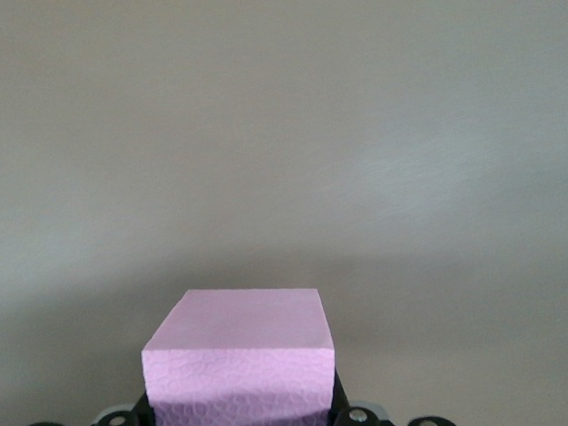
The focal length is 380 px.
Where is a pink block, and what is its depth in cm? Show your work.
Position in the image: (239, 361)
Edge pixels: (145, 382), (332, 380)
Size in the image = √((332 − 145)² + (382 − 380)²) = 187 px
True size ≈ 5.9 cm
Depth = focal length × true size ÷ size in the image = 380 × 5.9 ÷ 187 = 12.0 cm
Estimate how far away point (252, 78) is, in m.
0.274
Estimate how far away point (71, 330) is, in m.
0.292
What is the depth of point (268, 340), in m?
0.125
